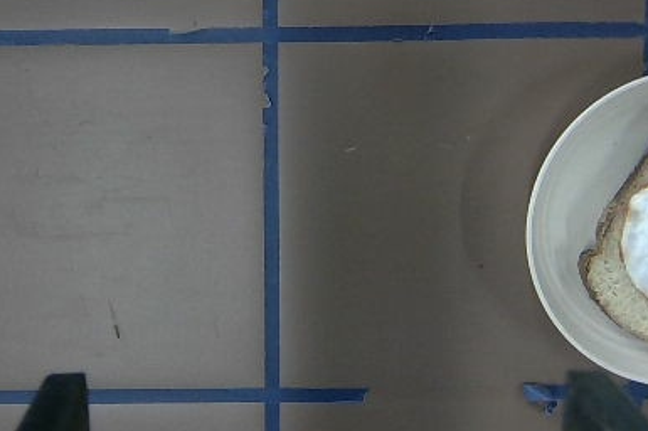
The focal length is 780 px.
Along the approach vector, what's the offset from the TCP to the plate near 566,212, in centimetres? 33.5 cm ahead.
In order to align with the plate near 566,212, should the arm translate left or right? Confirmed: right.
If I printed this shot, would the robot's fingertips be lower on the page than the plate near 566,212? Yes.
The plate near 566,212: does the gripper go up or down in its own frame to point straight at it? Go down.
